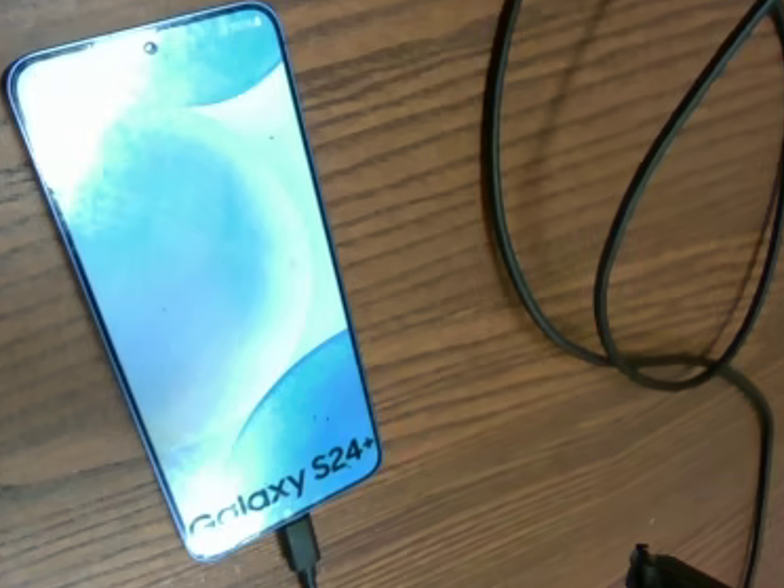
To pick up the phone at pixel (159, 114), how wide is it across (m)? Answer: 0.074 metres
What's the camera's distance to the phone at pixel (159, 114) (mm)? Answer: 181 millimetres
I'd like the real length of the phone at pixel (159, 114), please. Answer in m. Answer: 0.156 metres
